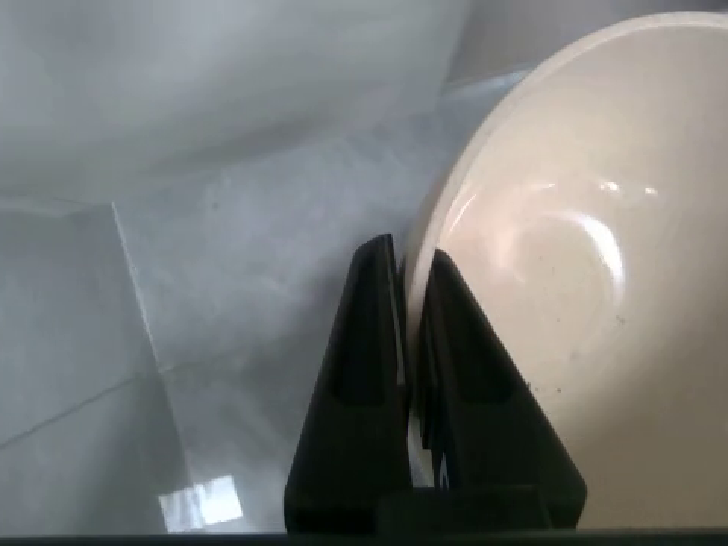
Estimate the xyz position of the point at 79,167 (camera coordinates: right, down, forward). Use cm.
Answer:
(-23.6, -8.7, 40.9)

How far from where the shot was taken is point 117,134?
35.8 cm

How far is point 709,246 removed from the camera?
0.516 ft

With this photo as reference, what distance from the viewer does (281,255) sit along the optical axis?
662 mm

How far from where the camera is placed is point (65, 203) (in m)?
0.515

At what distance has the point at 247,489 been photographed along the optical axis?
71.2 cm

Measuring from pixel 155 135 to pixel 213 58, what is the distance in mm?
131

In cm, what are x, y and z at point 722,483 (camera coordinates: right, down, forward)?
(10.5, 6.1, 14.1)

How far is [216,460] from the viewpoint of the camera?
703 millimetres

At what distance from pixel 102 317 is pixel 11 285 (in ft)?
0.467

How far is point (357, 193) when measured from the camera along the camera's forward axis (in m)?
0.650

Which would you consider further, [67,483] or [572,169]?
[67,483]

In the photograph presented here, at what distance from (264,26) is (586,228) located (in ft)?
0.640

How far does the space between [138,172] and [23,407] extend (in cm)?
23.7

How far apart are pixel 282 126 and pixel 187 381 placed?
0.404 m

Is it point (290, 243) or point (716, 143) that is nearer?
point (716, 143)

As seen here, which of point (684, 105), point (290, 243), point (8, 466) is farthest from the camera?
point (290, 243)

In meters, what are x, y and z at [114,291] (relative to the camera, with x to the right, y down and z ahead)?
(-0.319, 0.024, 0.632)

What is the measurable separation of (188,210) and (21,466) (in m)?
0.353

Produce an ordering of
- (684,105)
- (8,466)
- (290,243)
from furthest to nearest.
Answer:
(290,243) → (8,466) → (684,105)

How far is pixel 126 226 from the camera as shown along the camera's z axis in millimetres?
658

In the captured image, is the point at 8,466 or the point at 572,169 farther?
the point at 8,466

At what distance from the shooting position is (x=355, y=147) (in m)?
0.643
